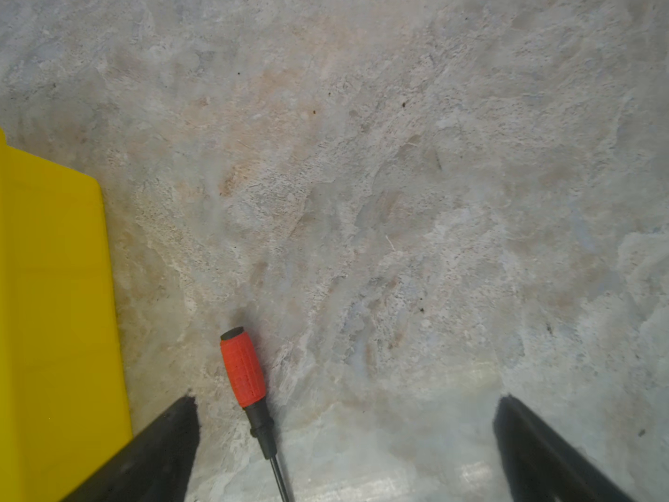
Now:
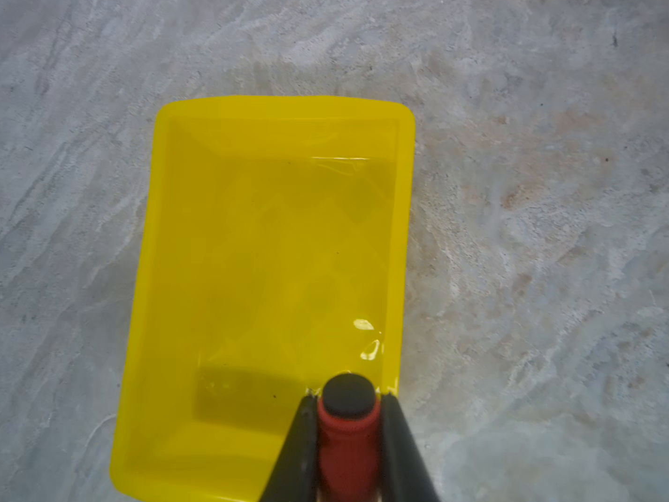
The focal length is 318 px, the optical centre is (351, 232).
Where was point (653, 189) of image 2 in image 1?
[365, 129]
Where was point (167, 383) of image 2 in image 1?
out of view
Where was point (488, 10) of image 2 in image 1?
out of view
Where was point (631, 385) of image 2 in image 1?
[391, 346]
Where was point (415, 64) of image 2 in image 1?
[101, 67]
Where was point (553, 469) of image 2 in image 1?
[334, 471]
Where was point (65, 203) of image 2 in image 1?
out of view
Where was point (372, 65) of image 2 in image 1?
[53, 83]
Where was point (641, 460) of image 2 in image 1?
[419, 424]
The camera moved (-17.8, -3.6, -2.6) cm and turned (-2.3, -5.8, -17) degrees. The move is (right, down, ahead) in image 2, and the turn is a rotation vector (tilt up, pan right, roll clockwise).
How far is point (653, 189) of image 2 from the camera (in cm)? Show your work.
In image 1: (365, 129)
Lens distortion: small
With the camera's turn undone = (365, 129) rotated by (2.3, 5.8, 17) degrees = (430, 127)
Disparity in x = 430 − 653 = -223 px
Pixels from centre = 430 − 351 = 79 px
Depth = (focal length × move right − pixels from centre × move ahead) / disparity = (318 × (-17.8) − 79 × (-2.6)) / (-223) = (-5660.4 − (-205.4)) / (-223) = -5455 / (-223) = 24.5 cm
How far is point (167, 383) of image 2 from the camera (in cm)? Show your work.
In image 1: out of view, so can't triangulate
Estimated depth ≈ 23.4 cm
